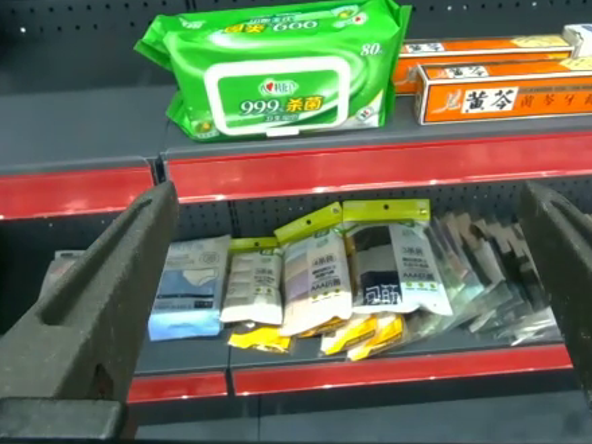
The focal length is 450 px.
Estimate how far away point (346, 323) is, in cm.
68.8
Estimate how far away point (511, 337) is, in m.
0.71
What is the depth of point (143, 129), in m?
0.43
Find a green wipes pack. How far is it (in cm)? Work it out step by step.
Location: (283, 66)
Edge pixels: (270, 7), (284, 134)
Size in the image = √((284 − 270)² + (134 − 7)²) = 128 px
Physical size ≈ 10.5 cm
Depth = focal length × physical size ÷ size in the image = 450 × 10.5 ÷ 128 = 36.9 cm
